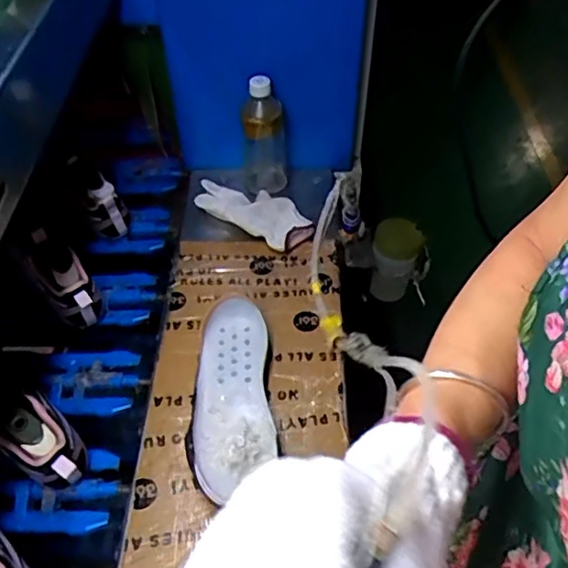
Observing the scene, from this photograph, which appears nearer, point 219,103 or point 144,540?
point 144,540

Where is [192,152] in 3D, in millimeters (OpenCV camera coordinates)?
(-142, -205, 915)

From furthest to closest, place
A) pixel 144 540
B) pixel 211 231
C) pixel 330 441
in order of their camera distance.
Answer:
pixel 211 231 > pixel 330 441 > pixel 144 540

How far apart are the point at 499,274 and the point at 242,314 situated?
41.3cm

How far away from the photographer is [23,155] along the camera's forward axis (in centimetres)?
88.4

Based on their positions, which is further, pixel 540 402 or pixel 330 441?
pixel 330 441

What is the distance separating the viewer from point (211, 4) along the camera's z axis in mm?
627

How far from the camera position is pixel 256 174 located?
2.978ft

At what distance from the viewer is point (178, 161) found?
1.002 metres

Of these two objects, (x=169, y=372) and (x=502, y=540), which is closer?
(x=502, y=540)

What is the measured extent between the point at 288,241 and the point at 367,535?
63.3 cm

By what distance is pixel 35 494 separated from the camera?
64.9 cm

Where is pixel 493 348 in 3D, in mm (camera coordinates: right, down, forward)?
(118, 36, 330)

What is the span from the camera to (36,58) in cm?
62.6

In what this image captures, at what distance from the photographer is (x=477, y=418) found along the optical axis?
0.303 m

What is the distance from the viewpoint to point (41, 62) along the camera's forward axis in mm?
643

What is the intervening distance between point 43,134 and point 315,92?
423mm

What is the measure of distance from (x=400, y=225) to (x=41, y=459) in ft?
1.947

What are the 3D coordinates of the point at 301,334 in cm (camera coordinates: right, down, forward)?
(2.3, 6.5, 75.2)

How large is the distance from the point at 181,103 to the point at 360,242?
324 millimetres

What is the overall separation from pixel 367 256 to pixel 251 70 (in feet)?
1.048

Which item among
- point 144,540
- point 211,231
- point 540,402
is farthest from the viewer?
point 211,231

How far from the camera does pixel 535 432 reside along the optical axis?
271 mm
